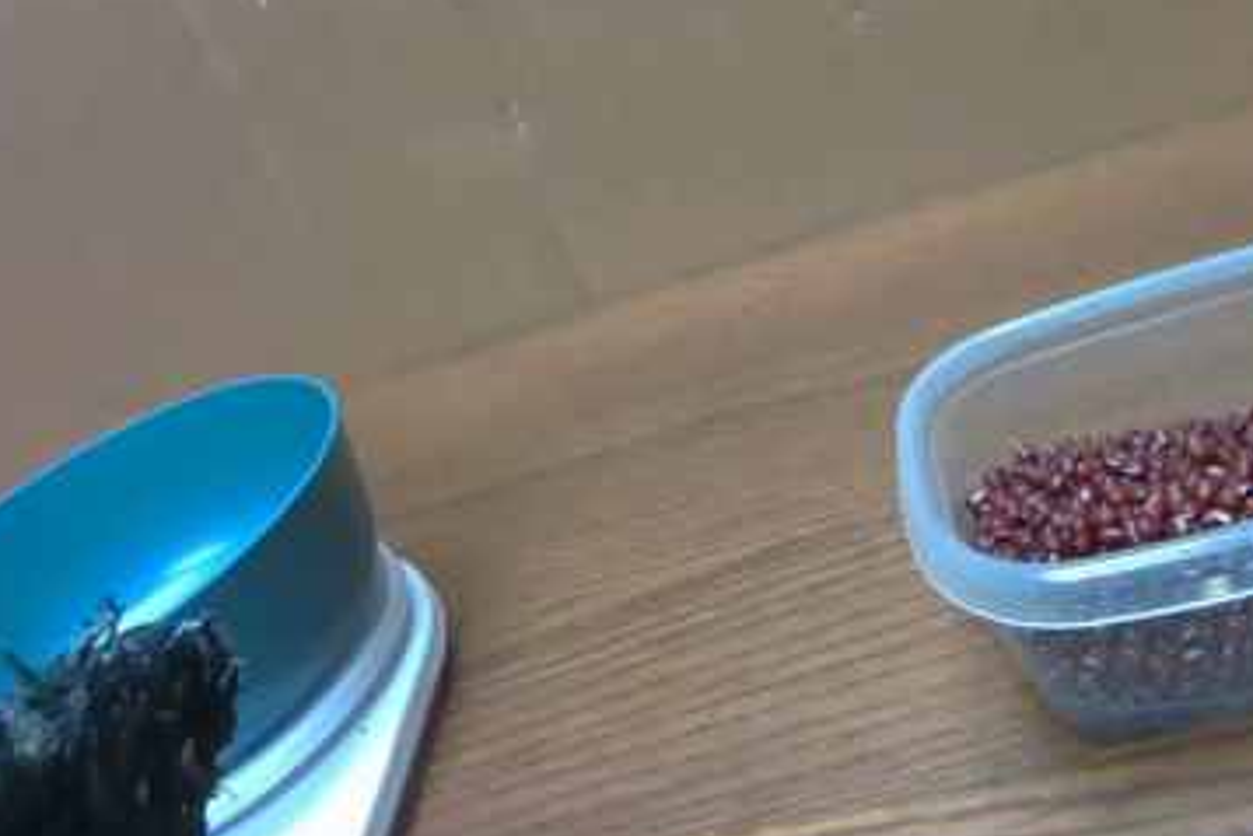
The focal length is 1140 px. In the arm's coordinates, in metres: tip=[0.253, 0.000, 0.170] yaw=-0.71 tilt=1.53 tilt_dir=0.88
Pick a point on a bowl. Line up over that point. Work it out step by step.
Bowl: at (1174, 631)
Spot straight below the gripper: below the image
Offset right in the image ≈ 0.045 m
Offset up in the image ≈ 0.127 m
Image right, in the arm's axes = (cos(yaw), sin(yaw)) = (cos(-0.71), sin(-0.71)) = (0.758, -0.652)
Image up, in the arm's axes = (-sin(yaw), cos(yaw)) = (0.652, 0.758)
Move = offset right × image right + offset up × image up = 0.045 × (0.758, -0.652) + 0.127 × (0.652, 0.758) = (0.117, 0.067) m
Target = tip + move = (0.253, 0.000) + (0.117, 0.067) = (0.370, 0.067) m
Length of the move = √(0.117² + 0.067²) = 0.135 m
Lined up already (within 0.02 m)? 0.135 ≥ 0.02, so no
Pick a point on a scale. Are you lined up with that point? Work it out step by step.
Scale: at (302, 813)
Spot straight below the gripper: below the image
Offset right in the image ≈ -0.212 m
Offset up in the image ≈ 0.157 m
Image right, in the arm's axes = (cos(yaw), sin(yaw)) = (cos(-0.71), sin(-0.71)) = (0.758, -0.652)
Image up, in the arm's axes = (-sin(yaw), cos(yaw)) = (0.652, 0.758)
Move = offset right × image right + offset up × image up = -0.212 × (0.758, -0.652) + 0.157 × (0.652, 0.758) = (-0.058, 0.257) m
Target = tip + move = (0.253, 0.000) + (-0.058, 0.257) = (0.195, 0.257) m
Length of the move = √((-0.058)² + 0.257²) = 0.263 m
Lined up (within 0.02 m)? 0.263 ≥ 0.02, so no
